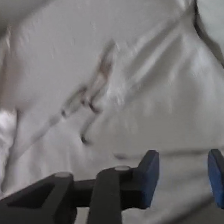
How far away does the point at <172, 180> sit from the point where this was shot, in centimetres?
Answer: The depth is 19.4cm.
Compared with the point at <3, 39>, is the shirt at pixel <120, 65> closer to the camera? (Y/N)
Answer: Y
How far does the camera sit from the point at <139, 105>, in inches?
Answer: Maybe 10.0in.
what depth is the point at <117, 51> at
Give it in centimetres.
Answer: Somewhere near 33.1cm.
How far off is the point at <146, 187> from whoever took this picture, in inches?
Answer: 3.7in or so.
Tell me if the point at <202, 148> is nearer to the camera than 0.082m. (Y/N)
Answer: N
